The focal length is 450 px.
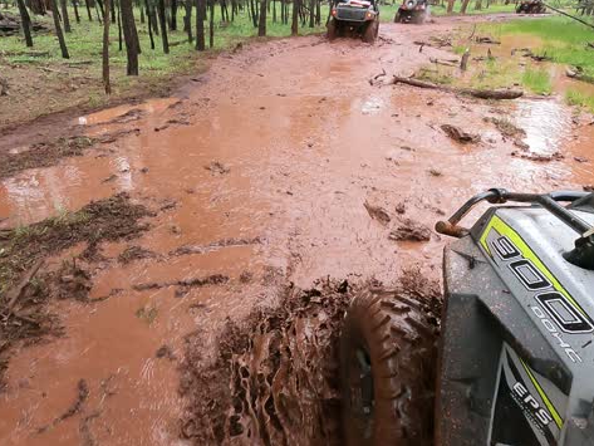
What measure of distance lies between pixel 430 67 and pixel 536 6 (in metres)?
26.2

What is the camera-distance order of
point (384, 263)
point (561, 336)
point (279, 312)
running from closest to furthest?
point (561, 336) → point (279, 312) → point (384, 263)

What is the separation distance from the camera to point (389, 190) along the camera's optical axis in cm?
531

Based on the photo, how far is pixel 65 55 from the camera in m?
12.6

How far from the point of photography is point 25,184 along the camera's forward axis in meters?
5.09

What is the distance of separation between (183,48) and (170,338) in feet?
45.3

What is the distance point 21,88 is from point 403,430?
10.7 metres

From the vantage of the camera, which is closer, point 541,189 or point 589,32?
point 541,189

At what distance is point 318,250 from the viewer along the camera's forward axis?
411cm

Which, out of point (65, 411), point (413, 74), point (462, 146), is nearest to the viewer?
point (65, 411)

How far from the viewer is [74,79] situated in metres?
10.2

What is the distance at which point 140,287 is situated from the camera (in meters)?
3.47

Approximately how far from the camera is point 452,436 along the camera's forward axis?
4.69 feet

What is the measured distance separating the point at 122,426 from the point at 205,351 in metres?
0.68

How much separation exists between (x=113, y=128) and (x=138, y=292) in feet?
14.7

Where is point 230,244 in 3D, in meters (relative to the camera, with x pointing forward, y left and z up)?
(4.13, 0.62, -0.20)

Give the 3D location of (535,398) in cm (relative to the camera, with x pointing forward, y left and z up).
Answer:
(126, -64, -47)

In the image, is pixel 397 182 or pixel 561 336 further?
pixel 397 182

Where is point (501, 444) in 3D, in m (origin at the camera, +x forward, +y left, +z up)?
(1.37, -0.60, -0.65)

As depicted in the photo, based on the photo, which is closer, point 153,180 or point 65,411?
point 65,411

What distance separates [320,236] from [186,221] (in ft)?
4.42

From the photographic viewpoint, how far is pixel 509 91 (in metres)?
9.39

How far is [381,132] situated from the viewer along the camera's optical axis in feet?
23.9
